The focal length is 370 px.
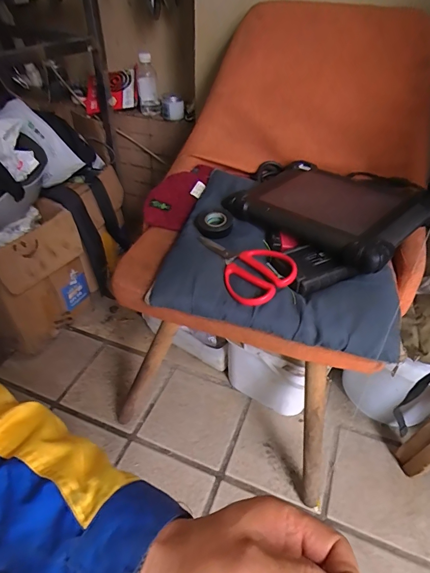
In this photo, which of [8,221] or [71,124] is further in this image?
[71,124]

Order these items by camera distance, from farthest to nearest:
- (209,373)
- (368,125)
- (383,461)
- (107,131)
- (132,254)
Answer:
(107,131) > (209,373) > (383,461) > (368,125) > (132,254)

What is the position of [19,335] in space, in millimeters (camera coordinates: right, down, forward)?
(-506, 126, 949)

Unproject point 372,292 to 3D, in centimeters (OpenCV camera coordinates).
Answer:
(22.3, 0.8, 52.1)

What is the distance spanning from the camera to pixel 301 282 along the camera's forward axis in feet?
1.730

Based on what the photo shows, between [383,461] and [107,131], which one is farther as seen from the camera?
[107,131]

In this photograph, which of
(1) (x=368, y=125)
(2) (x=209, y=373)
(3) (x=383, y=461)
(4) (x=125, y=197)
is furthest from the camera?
(4) (x=125, y=197)

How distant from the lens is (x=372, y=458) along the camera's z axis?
0.803 metres

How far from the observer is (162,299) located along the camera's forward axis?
54.4 centimetres

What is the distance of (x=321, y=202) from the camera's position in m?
0.635

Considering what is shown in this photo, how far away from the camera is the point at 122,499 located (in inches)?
10.44

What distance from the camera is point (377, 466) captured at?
0.789 metres

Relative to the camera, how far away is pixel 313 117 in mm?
757

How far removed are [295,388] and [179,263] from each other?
37.9cm

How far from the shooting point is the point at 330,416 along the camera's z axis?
2.854 feet

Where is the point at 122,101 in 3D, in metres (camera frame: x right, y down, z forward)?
(-0.273, -0.543, 1.078)

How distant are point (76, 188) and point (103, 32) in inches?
17.67

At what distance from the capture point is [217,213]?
648 mm

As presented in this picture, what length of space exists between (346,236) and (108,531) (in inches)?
18.17

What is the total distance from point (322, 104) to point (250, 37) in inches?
7.61

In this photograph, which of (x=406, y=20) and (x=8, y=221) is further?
(x=8, y=221)

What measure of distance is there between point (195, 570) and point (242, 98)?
2.482 feet

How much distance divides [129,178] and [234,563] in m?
1.139
